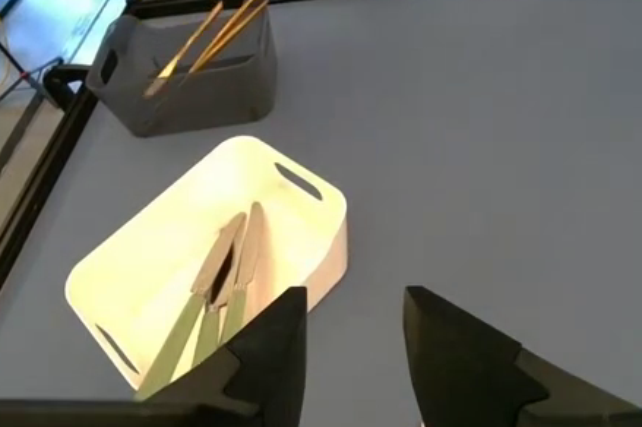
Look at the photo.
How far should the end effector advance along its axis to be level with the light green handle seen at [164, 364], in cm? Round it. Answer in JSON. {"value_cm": 16}
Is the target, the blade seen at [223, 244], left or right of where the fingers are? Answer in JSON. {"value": "left"}
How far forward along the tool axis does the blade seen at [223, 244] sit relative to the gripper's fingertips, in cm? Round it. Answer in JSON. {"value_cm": 29}
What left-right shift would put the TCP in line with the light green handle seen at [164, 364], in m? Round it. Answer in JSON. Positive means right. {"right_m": -0.11}
